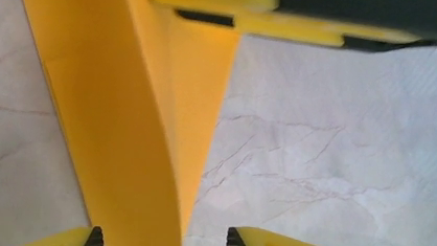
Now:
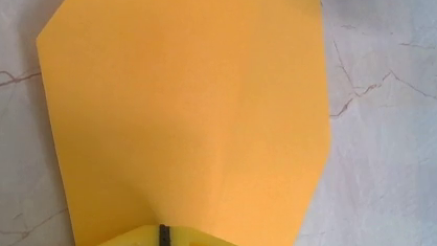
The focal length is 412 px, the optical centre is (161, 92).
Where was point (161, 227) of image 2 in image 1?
on the gripper
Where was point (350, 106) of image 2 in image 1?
out of view
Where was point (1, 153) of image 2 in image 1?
out of view
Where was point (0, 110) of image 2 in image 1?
out of view
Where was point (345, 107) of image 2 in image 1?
out of view
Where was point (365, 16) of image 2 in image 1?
out of view
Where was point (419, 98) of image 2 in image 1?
out of view
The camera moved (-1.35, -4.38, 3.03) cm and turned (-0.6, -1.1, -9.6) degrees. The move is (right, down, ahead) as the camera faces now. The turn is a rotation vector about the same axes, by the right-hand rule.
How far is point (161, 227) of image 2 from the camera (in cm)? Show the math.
In image 1: it moves with the camera, so can't triangulate
Depth ≈ 8.6 cm
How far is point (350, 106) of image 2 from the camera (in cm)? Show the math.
In image 1: out of view, so can't triangulate
Depth ≈ 15.9 cm
